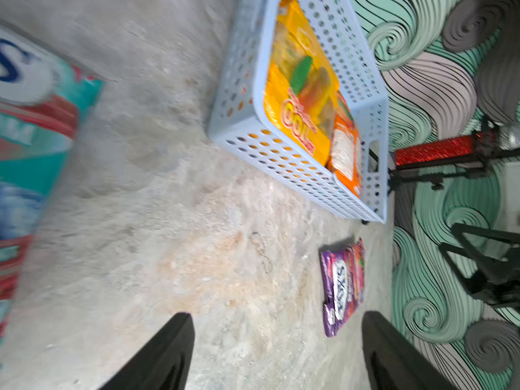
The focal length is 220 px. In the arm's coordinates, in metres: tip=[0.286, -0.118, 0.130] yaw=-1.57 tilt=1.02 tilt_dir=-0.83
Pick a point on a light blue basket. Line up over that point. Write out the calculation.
Light blue basket: at (243, 130)
Spot straight below the gripper: (157, 281)
Gap right in the picture ≈ 0.036 m
Gap up in the picture ≈ 0.113 m
Picture right, in the arm's axes = (cos(yaw), sin(yaw)) = (cos(-1.57), sin(-1.57)) = (0.001, -1.000)
Picture up, in the arm's axes = (-sin(yaw), cos(yaw)) = (1.000, 0.001)
Move = gap right · picture right + gap up · picture up = 0.036 · (0.001, -1.000) + 0.113 · (1.000, 0.001) = (0.113, -0.036) m
Target = tip + move = (0.286, -0.118) + (0.113, -0.036) = (0.399, -0.154) m
Length of the move = √(0.113² + (-0.036)²) = 0.119 m
Lined up already (within 0.02 m)? 0.119 ≥ 0.02, so no
